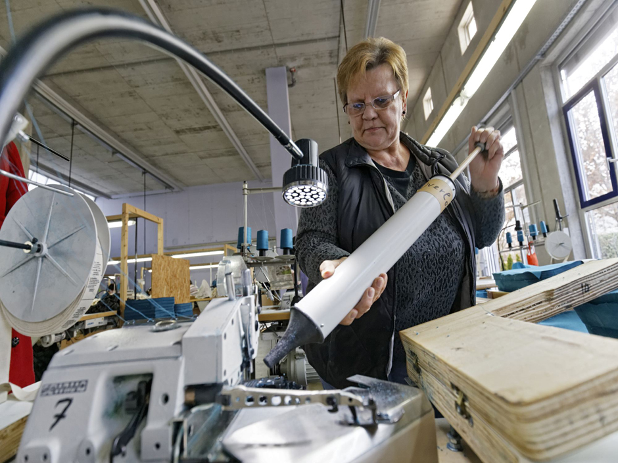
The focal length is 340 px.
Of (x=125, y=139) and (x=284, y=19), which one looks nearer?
(x=284, y=19)

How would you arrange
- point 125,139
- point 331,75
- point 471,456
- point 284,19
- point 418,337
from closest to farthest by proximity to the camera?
1. point 471,456
2. point 418,337
3. point 284,19
4. point 331,75
5. point 125,139

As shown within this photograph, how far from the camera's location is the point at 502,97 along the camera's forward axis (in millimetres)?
3789

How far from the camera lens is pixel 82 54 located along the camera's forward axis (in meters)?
4.26

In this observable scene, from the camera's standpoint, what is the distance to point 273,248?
295cm

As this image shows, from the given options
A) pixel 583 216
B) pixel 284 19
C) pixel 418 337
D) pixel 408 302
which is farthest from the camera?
pixel 284 19

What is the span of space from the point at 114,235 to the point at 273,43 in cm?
692

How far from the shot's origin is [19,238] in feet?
2.94

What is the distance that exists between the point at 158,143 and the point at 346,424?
721 cm

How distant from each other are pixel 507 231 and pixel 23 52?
458 centimetres

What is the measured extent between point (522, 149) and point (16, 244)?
4212 millimetres

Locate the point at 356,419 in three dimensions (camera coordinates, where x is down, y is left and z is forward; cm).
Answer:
(24, -6, 44)

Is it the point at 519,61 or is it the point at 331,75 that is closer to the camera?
the point at 519,61

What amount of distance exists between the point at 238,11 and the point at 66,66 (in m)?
2.42

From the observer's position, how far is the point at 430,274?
0.92 m

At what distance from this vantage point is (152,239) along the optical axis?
9266mm

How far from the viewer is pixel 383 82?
98 cm

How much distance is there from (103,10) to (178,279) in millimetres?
3641

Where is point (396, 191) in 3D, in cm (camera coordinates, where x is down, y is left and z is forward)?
(-12, -26, 99)

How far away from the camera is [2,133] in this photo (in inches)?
9.9

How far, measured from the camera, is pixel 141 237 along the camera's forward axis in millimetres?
9125

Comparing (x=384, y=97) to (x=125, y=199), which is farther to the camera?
(x=125, y=199)

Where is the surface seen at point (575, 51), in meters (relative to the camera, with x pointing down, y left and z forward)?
(-1.58, -2.34, 2.97)
